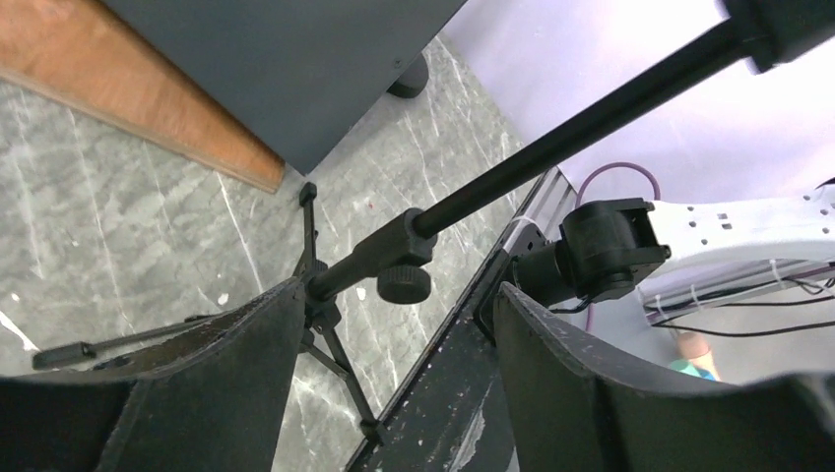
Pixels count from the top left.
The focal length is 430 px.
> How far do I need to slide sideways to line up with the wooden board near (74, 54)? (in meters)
0.201 m to the left, more or less.
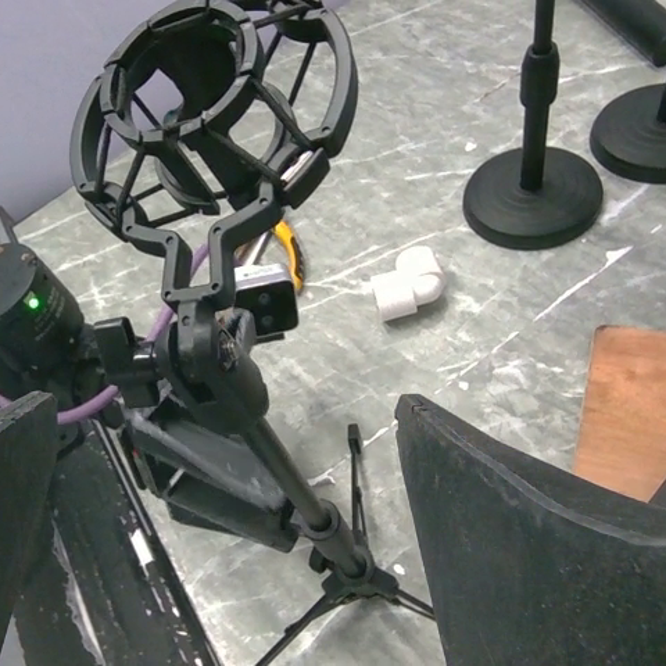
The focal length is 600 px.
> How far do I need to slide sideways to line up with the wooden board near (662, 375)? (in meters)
0.280 m to the right, more or less.
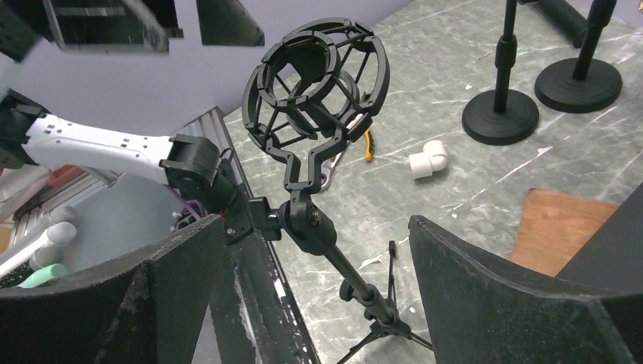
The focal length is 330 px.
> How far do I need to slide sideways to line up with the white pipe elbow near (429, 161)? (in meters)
0.156 m to the right, more or less.
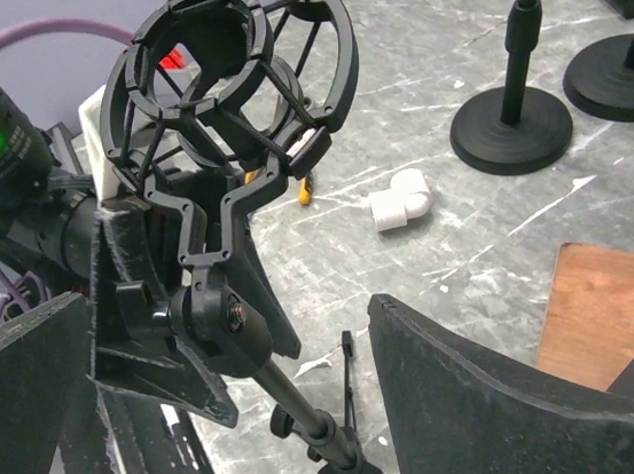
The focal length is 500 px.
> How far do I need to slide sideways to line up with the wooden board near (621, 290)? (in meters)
0.296 m to the right, more or less.
